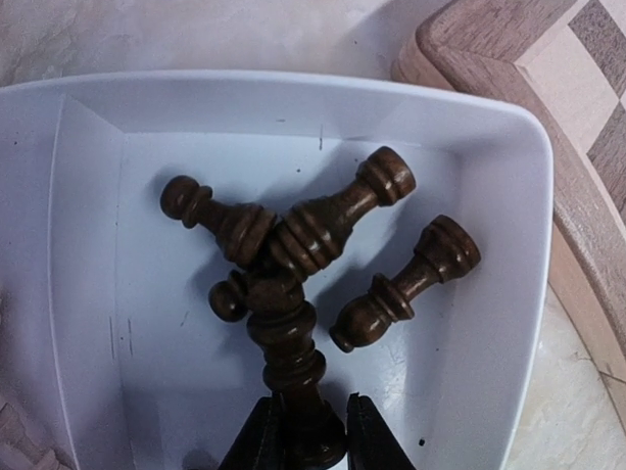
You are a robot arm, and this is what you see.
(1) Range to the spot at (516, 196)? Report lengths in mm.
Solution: 73 mm
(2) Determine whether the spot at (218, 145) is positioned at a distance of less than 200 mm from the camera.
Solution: yes
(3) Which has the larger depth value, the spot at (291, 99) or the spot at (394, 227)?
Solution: the spot at (394, 227)
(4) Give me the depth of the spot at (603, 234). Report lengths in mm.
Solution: 81 mm
